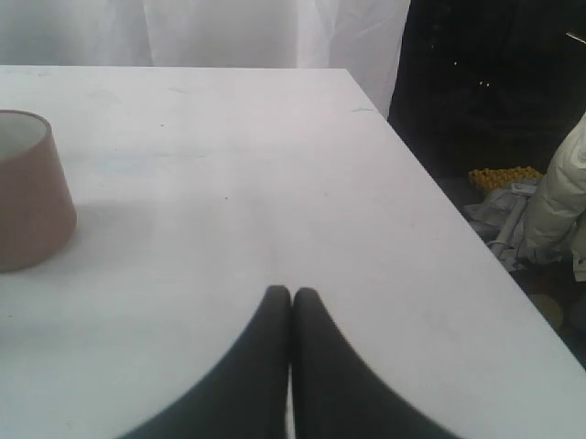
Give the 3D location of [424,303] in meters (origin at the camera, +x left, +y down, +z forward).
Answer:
(-0.101, 0.079, 0.346)

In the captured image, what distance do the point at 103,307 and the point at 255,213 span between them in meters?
0.155

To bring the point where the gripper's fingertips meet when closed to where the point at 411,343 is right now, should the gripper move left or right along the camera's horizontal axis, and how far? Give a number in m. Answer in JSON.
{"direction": "right", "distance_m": 0.084}

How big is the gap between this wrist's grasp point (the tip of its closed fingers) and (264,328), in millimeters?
30

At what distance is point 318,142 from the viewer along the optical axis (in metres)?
0.543

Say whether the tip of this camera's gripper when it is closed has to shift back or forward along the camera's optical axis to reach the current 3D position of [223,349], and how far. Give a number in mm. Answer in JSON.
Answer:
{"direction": "forward", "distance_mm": 182}

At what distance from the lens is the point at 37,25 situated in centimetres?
72.7

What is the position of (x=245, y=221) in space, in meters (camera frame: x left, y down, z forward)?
(0.042, 0.020, 0.412)

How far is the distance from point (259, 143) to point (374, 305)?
26.0 centimetres

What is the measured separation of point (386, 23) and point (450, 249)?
21.60 inches

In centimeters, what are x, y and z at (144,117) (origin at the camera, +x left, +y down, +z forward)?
(18.3, -10.2, 56.1)

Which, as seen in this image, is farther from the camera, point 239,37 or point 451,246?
point 239,37

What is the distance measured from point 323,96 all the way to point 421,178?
228mm

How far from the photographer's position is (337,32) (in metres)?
0.801

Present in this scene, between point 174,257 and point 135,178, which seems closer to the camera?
point 174,257

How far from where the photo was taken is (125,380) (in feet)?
0.917

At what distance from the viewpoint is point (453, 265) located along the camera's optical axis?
1.253 feet

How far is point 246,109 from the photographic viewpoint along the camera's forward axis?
1.976ft

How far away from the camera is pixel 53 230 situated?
362 mm

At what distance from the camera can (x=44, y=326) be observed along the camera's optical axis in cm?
30.6

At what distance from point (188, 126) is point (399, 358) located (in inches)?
14.61

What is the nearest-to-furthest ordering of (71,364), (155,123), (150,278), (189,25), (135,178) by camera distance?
(71,364) → (150,278) → (135,178) → (155,123) → (189,25)

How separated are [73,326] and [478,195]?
243.3 cm

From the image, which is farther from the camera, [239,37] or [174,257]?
[239,37]

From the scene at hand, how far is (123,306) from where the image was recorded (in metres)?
0.324

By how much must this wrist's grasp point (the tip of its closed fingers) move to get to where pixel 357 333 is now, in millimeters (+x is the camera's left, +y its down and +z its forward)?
(-47, 62, 200)

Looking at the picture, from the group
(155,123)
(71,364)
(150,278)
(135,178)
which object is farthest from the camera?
(155,123)
